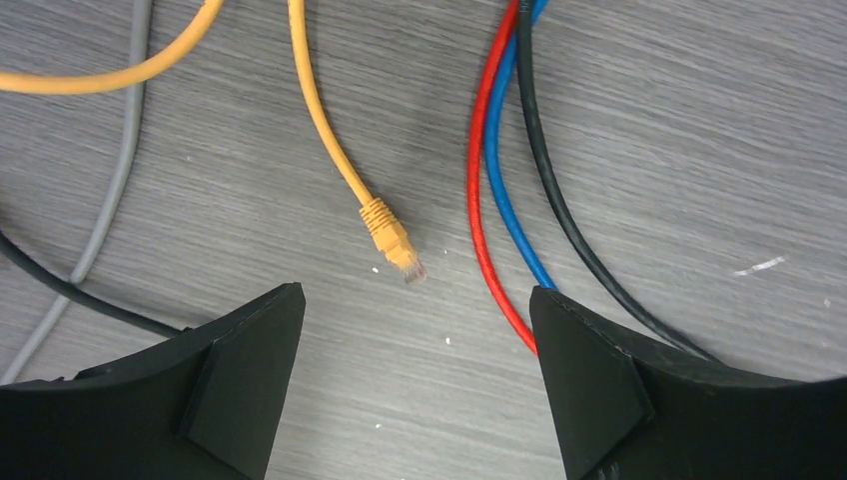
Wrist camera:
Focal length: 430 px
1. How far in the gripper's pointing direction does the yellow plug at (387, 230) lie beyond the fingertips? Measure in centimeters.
4.8 centimeters.
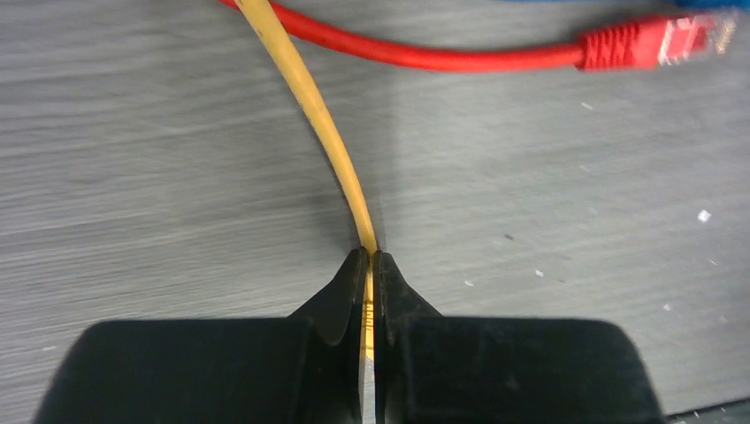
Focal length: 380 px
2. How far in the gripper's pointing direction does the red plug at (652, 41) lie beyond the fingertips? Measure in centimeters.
3.2 centimeters.
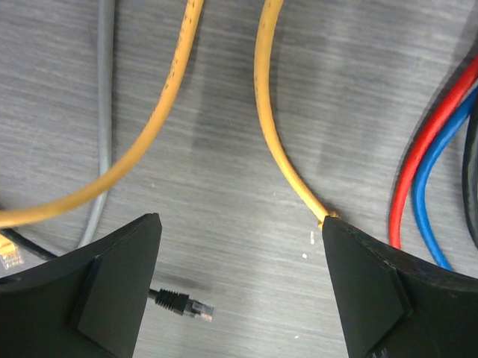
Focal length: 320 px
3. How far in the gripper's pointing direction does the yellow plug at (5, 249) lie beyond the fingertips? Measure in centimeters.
2.2 centimeters.
